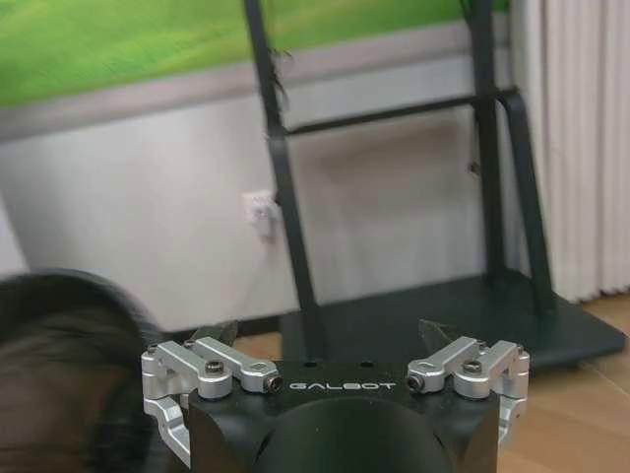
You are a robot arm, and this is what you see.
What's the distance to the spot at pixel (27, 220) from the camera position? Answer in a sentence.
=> In camera coordinates, the spot at pixel (27, 220) has a depth of 109.3 cm.
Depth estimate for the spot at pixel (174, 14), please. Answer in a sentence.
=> The range from the camera to the spot at pixel (174, 14) is 96.7 cm.
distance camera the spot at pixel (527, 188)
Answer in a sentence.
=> The picture puts the spot at pixel (527, 188) at a depth of 83.5 cm.
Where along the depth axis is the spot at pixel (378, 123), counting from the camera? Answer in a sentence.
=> From the lens, the spot at pixel (378, 123) is about 103.4 cm away.
